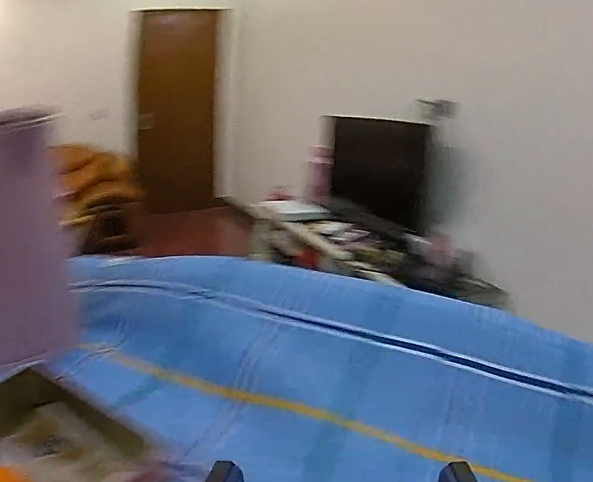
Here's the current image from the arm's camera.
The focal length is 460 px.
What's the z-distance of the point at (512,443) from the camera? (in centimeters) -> roughly 25.5 cm
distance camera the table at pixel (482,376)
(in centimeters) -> roughly 29.5 cm
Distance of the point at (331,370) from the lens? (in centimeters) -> roughly 31.9 cm
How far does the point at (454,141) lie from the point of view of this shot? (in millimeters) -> roughly 1706 mm
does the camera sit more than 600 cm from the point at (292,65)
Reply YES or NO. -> NO
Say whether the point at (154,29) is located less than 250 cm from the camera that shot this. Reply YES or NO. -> NO
